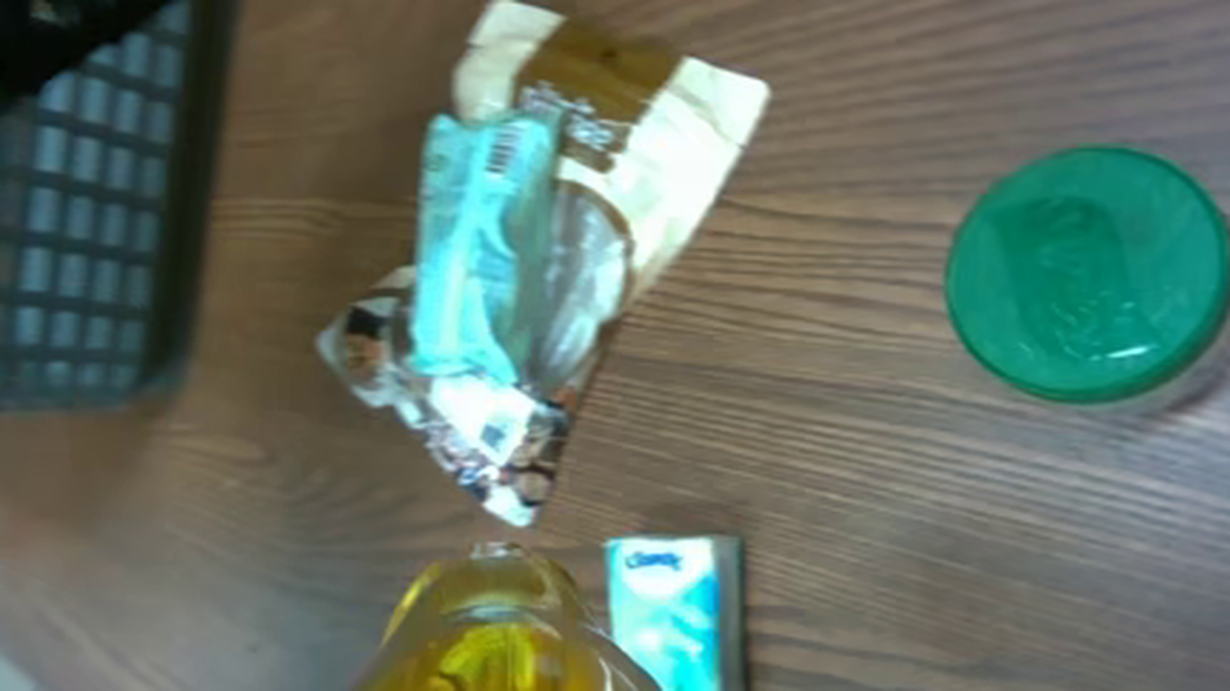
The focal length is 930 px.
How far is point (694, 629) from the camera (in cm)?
36.6
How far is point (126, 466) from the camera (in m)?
0.723
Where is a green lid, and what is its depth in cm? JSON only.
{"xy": [1091, 252], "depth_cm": 23.4}
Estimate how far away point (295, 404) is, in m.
0.586
